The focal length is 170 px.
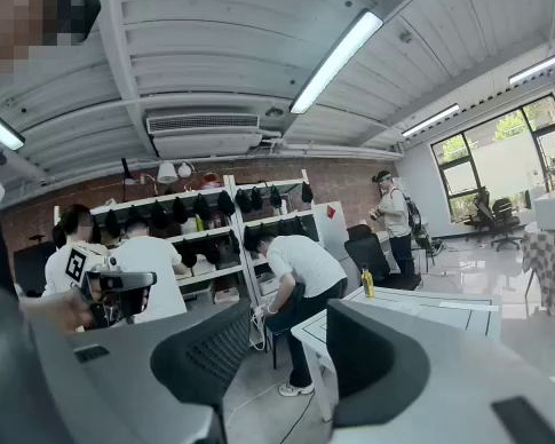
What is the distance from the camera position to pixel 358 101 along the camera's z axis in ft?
7.386

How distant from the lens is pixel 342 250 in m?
2.471

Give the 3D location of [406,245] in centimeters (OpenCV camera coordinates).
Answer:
(174.4, 33.3, 200.9)

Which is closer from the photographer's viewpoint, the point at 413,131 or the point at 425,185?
the point at 413,131

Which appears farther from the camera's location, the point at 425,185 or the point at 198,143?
the point at 425,185

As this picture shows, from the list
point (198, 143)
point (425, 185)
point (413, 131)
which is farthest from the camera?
point (425, 185)

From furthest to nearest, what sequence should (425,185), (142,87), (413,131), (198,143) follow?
(425,185) > (413,131) > (198,143) > (142,87)

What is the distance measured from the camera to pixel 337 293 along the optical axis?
3.635 feet

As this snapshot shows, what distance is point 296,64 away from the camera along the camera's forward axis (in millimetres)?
1480

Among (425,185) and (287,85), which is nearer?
(287,85)

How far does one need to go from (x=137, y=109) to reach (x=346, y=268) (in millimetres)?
3325

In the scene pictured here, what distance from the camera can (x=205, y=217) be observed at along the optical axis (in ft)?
5.788

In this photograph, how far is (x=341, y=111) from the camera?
2.326 m

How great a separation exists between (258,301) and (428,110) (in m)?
4.757

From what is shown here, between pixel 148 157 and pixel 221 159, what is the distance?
1.087m

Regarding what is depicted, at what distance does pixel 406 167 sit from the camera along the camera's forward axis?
4.357m

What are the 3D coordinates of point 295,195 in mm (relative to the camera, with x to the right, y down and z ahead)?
(309, -454, 2897)

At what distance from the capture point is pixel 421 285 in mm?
2059

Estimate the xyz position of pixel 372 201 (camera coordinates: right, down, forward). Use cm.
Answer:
(230.7, -47.6, 386.9)

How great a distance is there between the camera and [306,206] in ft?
8.019

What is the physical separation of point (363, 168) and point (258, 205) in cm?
324.6

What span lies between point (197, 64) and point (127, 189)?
1.770m

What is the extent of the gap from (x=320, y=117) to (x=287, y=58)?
4.558ft
